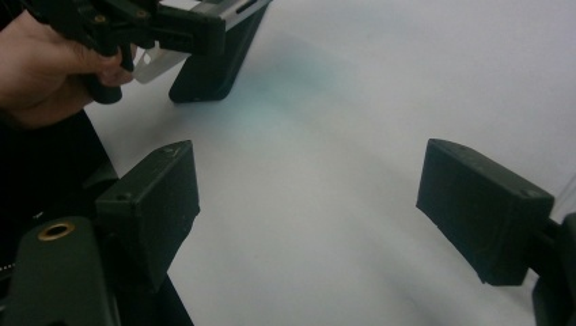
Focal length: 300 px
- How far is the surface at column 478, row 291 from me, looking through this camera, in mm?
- About 136 millimetres from the camera.
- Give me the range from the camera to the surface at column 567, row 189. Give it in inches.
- The camera is 5.6 inches from the surface at column 567, row 189.
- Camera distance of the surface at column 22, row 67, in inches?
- Its depth is about 7.9 inches.
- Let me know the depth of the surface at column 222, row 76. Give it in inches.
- I'd say 11.3 inches.
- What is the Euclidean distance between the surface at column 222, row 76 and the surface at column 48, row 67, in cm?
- Estimated: 13.3 centimetres.
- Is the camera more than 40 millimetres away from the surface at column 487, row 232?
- yes
